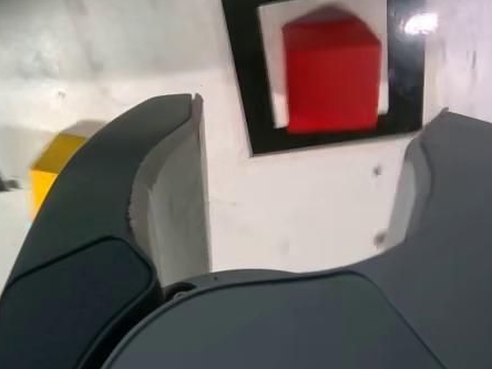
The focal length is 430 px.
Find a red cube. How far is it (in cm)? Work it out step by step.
Position in the image: (331, 57)
Opposite edges: (286, 77), (379, 72)
Apparent size = √((379 - 286)² + (77 - 72)²) = 93 px
Actual size ≈ 3.9 cm
Depth = focal length × actual size / apparent size = 430 × 3.9 / 93 = 18.0 cm
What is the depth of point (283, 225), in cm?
28.7
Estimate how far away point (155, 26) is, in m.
0.23
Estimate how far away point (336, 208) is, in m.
0.28
